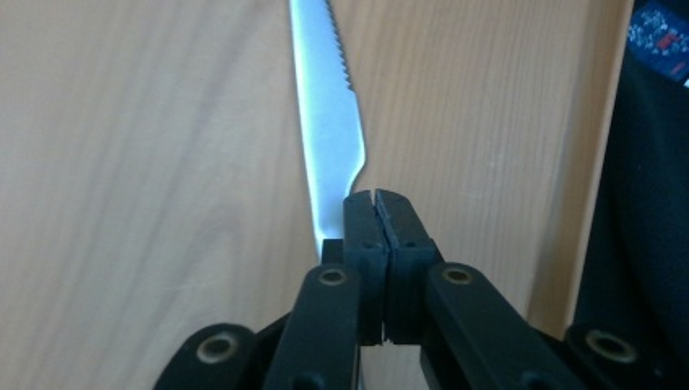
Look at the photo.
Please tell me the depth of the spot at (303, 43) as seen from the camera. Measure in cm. About 13.5cm
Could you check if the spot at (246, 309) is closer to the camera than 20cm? Yes
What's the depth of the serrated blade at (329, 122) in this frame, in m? About 0.134m
